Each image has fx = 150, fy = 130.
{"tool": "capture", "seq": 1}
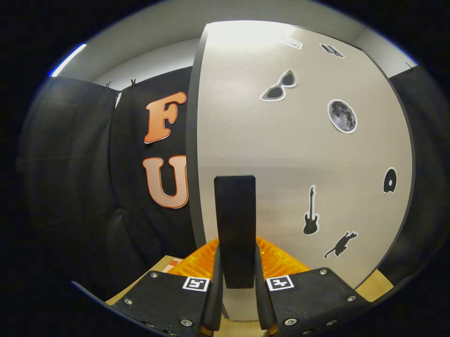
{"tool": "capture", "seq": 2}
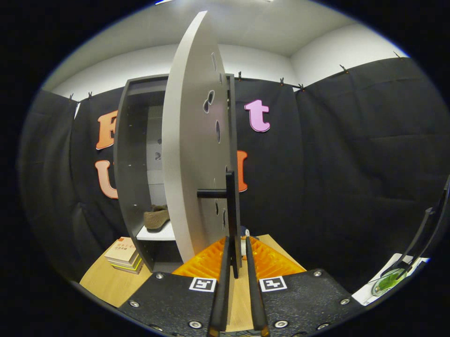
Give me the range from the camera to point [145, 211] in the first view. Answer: Approx. 79.1 centimetres
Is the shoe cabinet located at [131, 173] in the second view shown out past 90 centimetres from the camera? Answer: No
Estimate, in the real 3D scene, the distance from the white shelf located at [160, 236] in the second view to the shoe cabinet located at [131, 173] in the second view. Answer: Approx. 26.0 centimetres
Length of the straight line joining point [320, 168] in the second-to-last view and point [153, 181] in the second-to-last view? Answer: Approx. 80.7 centimetres
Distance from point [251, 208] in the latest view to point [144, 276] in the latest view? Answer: Approx. 78.7 centimetres
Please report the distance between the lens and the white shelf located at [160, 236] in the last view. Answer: Approx. 40.9 centimetres
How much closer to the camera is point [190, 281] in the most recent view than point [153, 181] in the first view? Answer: 71.9 centimetres
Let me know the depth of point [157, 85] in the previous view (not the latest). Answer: Approx. 77.8 centimetres
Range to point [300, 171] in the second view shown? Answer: Approx. 96.9 centimetres
